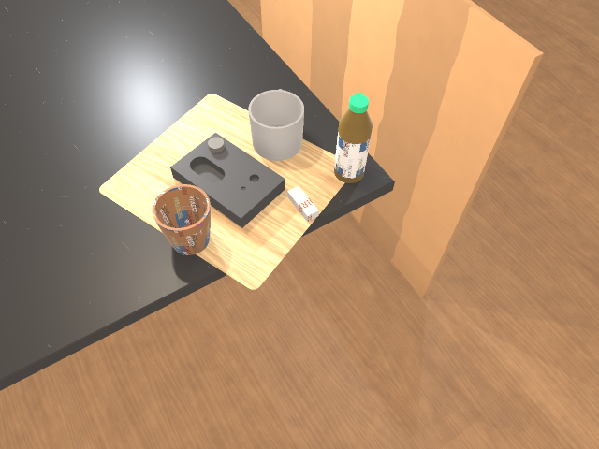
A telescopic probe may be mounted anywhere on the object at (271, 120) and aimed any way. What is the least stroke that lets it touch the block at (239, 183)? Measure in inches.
Around 1.1 inches.

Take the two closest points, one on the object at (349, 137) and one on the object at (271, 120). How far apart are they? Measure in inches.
Around 2.9 inches.

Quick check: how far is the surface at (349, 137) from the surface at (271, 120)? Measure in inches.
Around 8.6 inches.

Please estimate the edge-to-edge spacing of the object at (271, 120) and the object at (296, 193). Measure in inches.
Around 3.1 inches.

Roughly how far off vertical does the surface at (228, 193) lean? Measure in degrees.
Around 90 deg.

